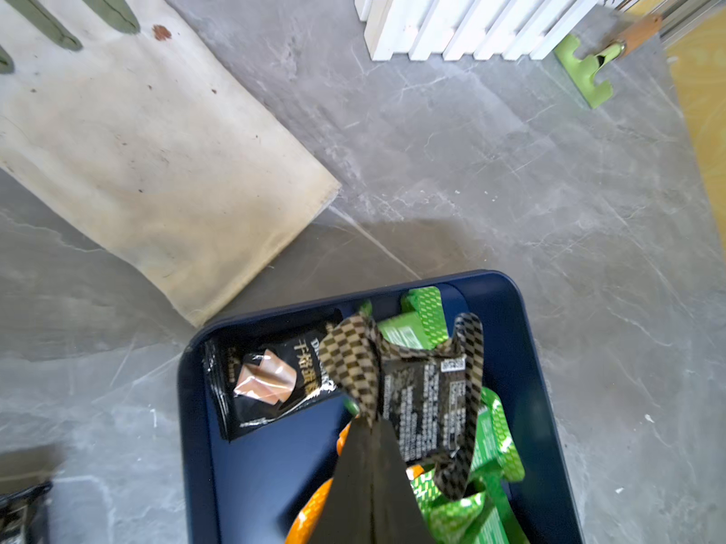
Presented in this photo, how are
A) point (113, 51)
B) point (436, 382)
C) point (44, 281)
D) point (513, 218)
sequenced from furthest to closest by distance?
1. point (513, 218)
2. point (113, 51)
3. point (44, 281)
4. point (436, 382)

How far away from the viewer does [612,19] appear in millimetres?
368

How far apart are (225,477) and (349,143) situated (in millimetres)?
219

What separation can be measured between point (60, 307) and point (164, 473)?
0.10m

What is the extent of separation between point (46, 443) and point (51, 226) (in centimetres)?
10.6

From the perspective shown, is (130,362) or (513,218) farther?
(513,218)

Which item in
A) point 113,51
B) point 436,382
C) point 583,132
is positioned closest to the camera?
point 436,382

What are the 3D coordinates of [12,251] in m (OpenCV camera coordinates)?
(-0.187, -0.010, 0.162)

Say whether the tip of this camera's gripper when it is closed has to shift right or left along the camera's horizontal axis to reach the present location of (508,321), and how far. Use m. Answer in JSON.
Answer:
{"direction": "right", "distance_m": 0.092}

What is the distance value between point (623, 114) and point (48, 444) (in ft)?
1.80

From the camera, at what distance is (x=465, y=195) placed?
0.26m

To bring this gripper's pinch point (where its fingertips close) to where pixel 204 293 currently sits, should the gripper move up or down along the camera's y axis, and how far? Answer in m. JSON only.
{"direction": "up", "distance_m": 0.036}

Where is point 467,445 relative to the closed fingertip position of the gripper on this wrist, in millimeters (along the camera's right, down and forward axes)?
(40, 16, 24)

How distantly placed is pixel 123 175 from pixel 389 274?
6.86 inches

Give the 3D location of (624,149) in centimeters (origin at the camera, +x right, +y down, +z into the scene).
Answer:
(28.6, -12.6, 32.8)

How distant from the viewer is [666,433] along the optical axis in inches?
10.79

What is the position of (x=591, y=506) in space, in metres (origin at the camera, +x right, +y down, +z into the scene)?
(0.177, 0.170, 0.238)

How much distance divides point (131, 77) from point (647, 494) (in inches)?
18.98

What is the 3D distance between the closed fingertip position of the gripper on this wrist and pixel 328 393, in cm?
8.6

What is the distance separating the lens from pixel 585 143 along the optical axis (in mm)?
311

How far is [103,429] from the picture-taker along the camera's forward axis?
161 mm

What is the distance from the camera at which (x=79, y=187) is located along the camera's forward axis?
0.552 ft

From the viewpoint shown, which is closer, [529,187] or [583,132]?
[529,187]

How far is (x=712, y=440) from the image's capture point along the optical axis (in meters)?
0.29

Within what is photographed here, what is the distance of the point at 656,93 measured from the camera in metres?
0.36

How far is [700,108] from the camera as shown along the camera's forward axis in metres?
0.40

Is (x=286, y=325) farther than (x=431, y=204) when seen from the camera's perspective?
No
